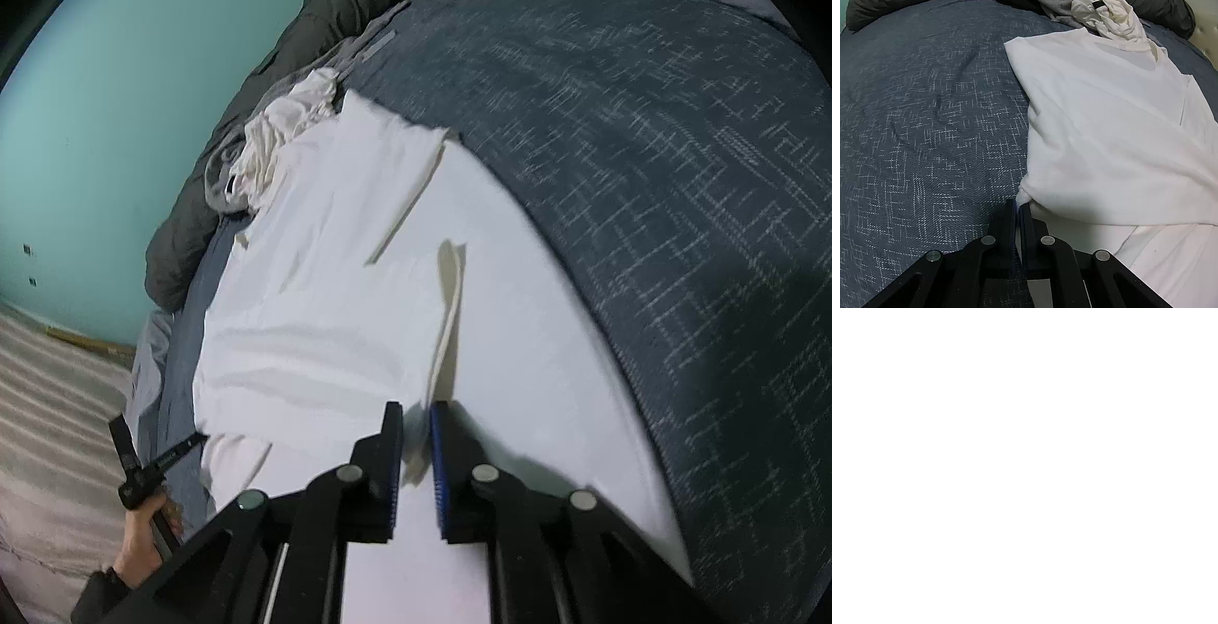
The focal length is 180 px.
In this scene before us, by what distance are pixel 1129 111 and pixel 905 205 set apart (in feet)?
0.78

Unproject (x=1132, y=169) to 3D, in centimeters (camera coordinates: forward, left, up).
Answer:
(13.8, -9.0, -1.3)

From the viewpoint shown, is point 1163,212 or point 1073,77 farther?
point 1073,77

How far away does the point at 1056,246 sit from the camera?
0.07m

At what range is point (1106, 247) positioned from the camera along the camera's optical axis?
0.11m

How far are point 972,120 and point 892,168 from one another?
8.6 centimetres

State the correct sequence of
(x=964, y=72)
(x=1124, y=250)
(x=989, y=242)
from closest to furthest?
1. (x=989, y=242)
2. (x=1124, y=250)
3. (x=964, y=72)

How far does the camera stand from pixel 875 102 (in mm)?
157

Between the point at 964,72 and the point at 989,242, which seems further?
the point at 964,72

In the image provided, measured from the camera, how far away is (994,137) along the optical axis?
147 millimetres

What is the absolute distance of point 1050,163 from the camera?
0.13 meters

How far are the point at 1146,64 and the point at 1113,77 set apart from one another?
0.474ft

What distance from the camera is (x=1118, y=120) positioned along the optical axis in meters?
0.17

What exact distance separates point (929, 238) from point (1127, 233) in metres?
0.15

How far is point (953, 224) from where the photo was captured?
0.11m

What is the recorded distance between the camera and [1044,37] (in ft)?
0.76

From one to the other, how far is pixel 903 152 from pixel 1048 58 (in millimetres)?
192

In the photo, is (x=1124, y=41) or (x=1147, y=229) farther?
(x=1124, y=41)

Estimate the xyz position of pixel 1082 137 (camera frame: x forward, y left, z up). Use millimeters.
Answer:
(144, -45, 14)

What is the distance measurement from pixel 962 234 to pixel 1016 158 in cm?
7.1

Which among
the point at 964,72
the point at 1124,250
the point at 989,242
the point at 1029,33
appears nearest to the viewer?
the point at 989,242

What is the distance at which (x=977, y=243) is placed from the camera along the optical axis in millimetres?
69

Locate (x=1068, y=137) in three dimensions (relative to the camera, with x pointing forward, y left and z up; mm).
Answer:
(142, -32, 14)
